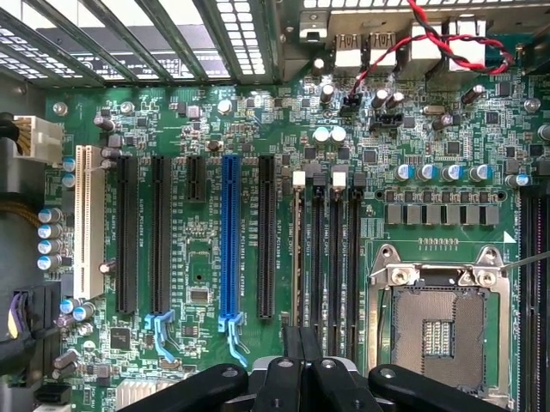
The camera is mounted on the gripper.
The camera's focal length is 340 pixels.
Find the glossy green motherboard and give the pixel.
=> (206,282)
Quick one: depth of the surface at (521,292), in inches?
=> Approx. 7.2in
